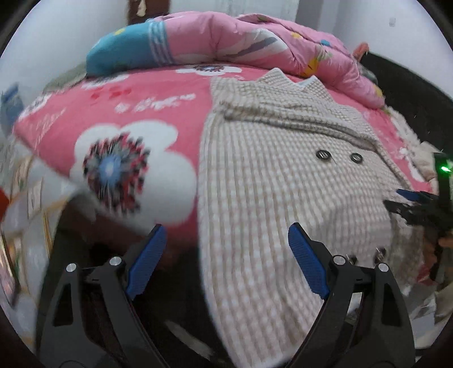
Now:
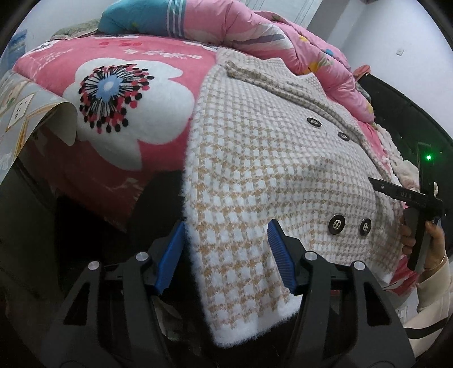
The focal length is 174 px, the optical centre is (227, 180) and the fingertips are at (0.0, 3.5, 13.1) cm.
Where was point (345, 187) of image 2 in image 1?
[357, 229]
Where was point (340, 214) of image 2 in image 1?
[352, 255]
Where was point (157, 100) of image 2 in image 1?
[160, 184]
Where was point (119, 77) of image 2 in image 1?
[117, 158]
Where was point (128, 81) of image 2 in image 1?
[126, 162]
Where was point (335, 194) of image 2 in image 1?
[347, 240]
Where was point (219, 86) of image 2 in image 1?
[217, 147]
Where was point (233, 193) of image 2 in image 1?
[244, 278]
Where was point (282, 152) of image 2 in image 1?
[290, 217]
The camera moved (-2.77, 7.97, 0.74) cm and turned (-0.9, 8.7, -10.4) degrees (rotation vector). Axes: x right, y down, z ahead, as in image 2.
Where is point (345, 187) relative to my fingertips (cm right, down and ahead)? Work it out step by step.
Match in image 1: (357, 229)
Lens distortion: too large to triangulate
Estimated depth ≈ 19.3 cm
Right of the camera ≈ 15.7 cm
Down from the camera ≈ 0.9 cm
Offset = (right, down, depth) - fingertips = (15.7, 0.9, 19.3) - (0.0, 3.5, 13.1) = (15.7, -2.6, 6.2) cm
Between the fingers? no
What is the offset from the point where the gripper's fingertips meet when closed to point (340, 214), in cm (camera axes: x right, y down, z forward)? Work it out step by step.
Match in image 1: (352, 255)
Lens distortion: too large to triangulate
Estimated depth ≈ 18.9 cm
Right of the camera ≈ 14.6 cm
Down from the camera ≈ 4.4 cm
Offset = (right, down, depth) - fingertips = (14.6, 4.4, 18.9) - (0.0, 3.5, 13.1) = (14.6, 0.9, 5.8) cm
Between the fingers? no
